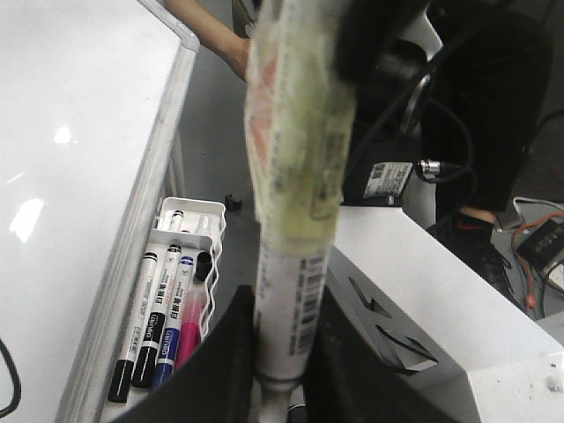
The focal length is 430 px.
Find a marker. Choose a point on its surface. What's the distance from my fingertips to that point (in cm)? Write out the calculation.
Where the fingertips would meet: pixel (280, 317), depth ≈ 11.6 cm
Marker: pixel (118, 392), depth ≈ 35.6 cm
Forward = object depth − fingertip depth = 35.6 − 11.6 = 24.0 cm
Right of the fingertips ≈ -13.3 cm
Down from the fingertips ≈ 12.8 cm
Distance = √(forward² + right² + down²) = √(24.0² + (-13.3)² + 12.8²) = 30.3 cm
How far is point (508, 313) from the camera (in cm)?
48.1
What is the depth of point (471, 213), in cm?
100.8
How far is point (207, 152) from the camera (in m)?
1.50
